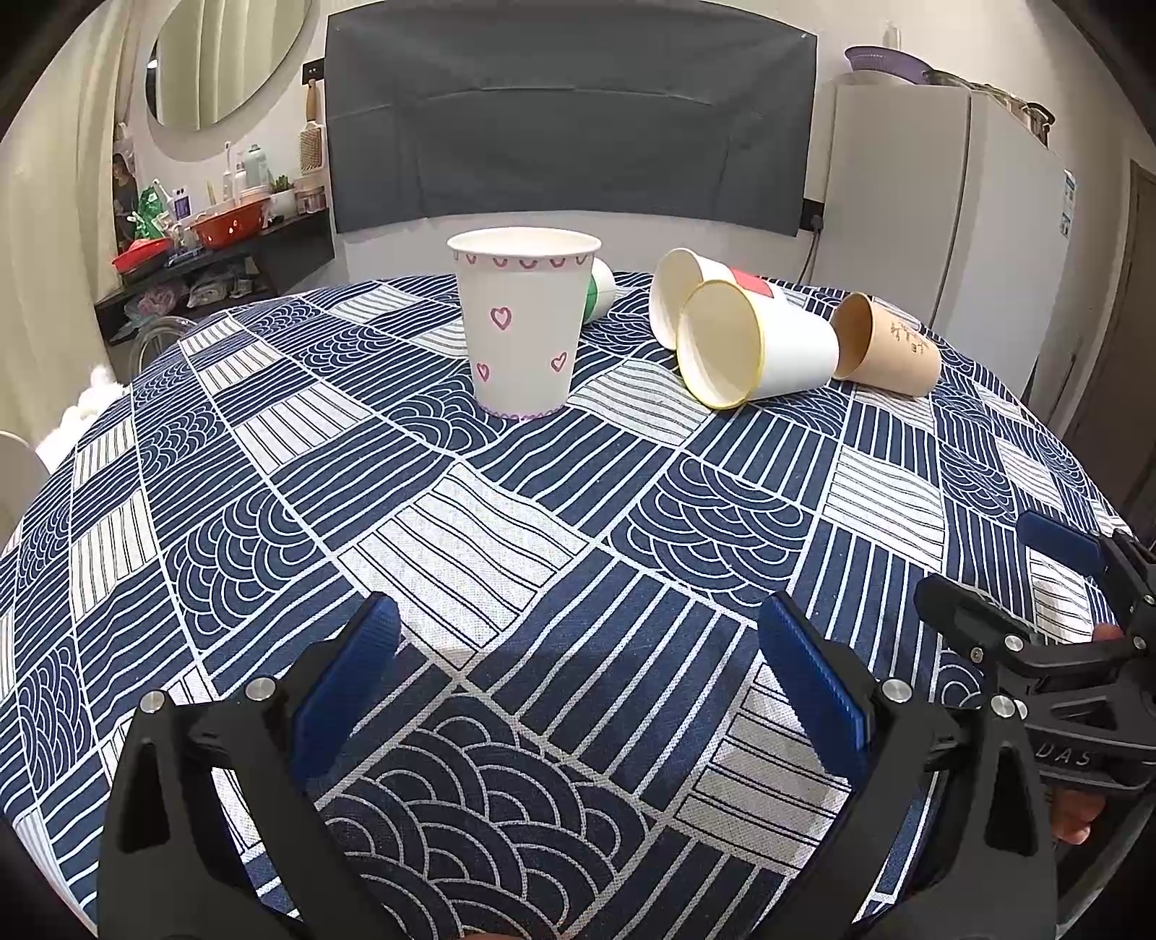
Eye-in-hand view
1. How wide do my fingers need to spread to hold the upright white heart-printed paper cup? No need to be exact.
About 6 cm.
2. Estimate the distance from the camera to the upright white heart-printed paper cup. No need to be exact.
About 19 cm.
